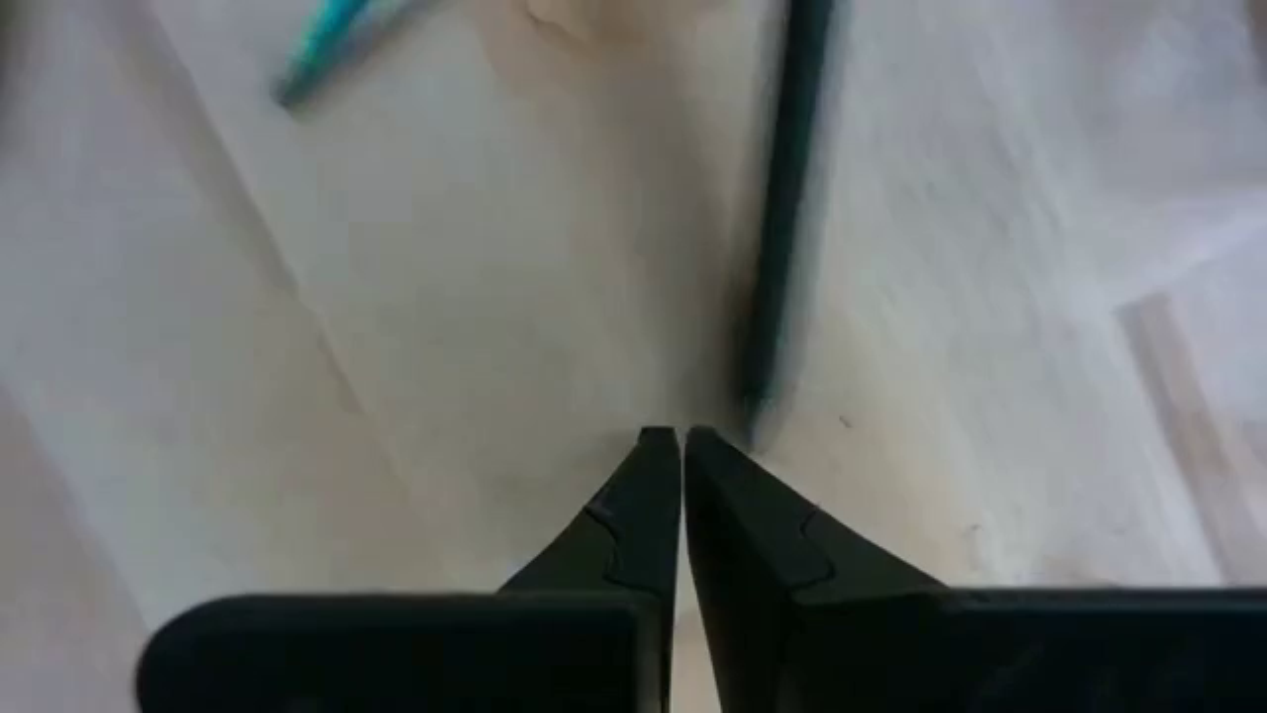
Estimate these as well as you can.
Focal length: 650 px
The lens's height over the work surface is 11.1 centimetres.
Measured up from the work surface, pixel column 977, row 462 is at 0.0 centimetres.
